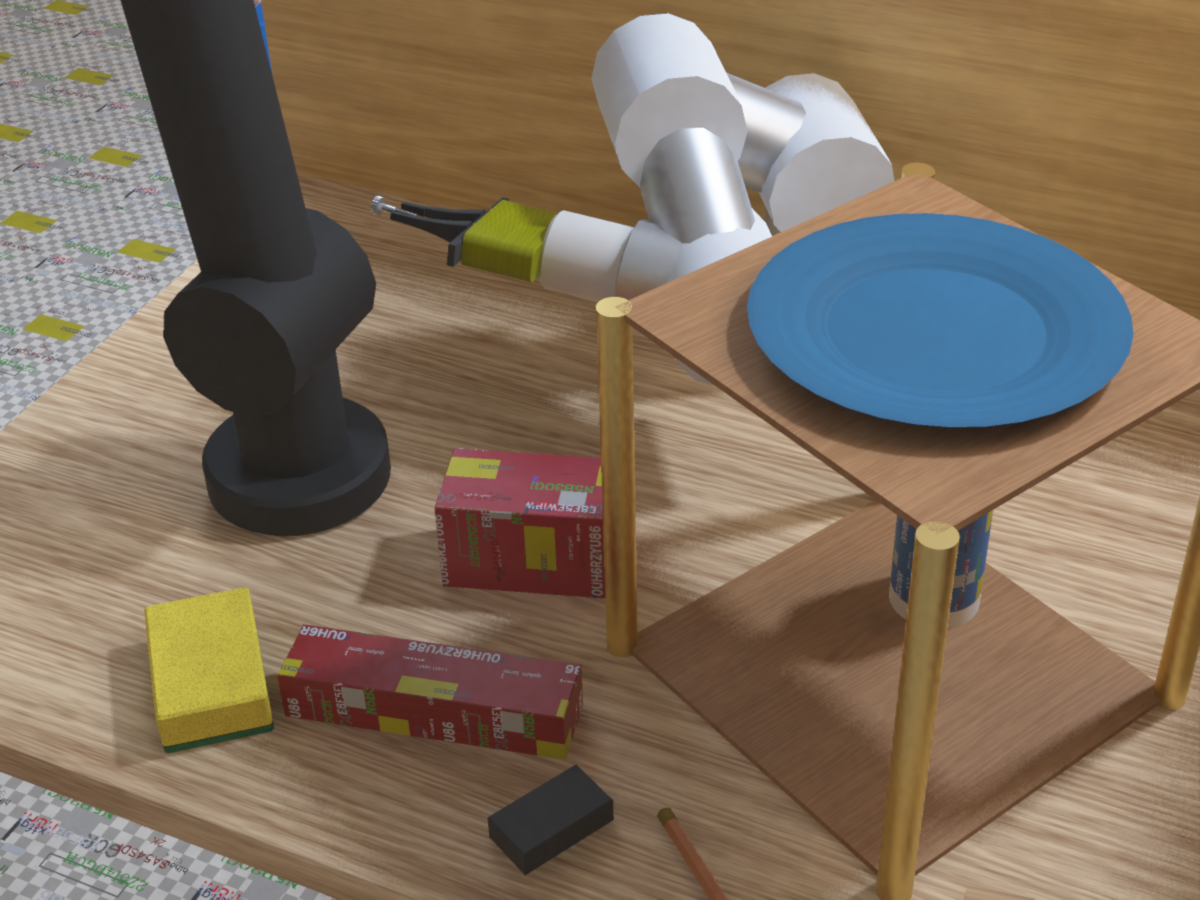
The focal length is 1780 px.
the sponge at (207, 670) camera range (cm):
117.5
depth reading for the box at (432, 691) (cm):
114.7
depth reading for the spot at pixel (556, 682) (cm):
115.0
